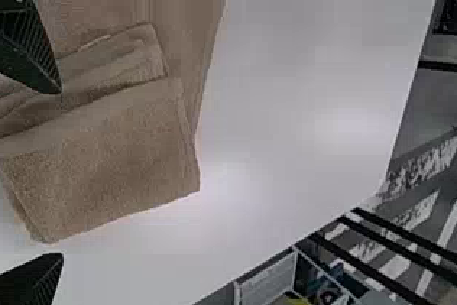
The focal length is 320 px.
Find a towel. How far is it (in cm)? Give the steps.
Position in the image: (88, 146)
Endpoints: (1, 181), (183, 98)
Size in the image = √((183 − 1)² + (181 − 98)²) = 200 px
True size ≈ 16.9 cm
Distance from the camera = focal length × true size / size in the image = 320 × 16.9 / 200 = 27.0 cm
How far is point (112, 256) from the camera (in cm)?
36.5
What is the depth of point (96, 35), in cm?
25.4
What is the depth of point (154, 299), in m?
0.435
